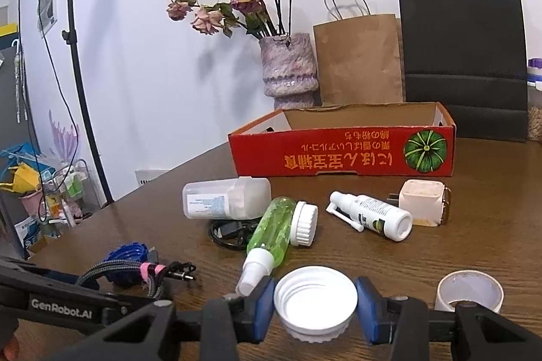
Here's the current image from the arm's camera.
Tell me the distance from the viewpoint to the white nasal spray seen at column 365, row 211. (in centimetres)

29.7 cm

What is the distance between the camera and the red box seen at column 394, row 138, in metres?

0.400 m

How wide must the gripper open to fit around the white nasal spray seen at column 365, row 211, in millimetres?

28 mm

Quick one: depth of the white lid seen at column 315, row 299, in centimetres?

13.2 cm

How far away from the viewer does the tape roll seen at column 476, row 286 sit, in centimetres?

19.0 cm

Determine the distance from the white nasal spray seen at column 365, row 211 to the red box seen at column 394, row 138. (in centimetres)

15.1 cm

